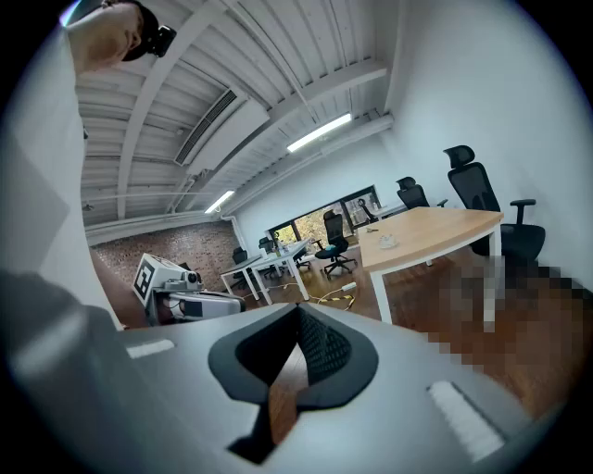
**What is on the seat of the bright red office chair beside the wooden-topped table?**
The office chair beside that table is black, not bright red.

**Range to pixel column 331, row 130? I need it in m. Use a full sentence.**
In camera coordinates, pixel column 331, row 130 has a depth of 2.90 metres.

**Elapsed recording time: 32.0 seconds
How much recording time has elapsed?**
The elapsed recording time is 32.0 seconds.

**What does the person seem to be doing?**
Moving a hand-held gripper around a room

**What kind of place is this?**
An office or workshop room

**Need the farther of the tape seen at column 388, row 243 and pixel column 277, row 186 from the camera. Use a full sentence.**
Given the tape seen at column 388, row 243 and pixel column 277, row 186, the farther one from the lens is pixel column 277, row 186.

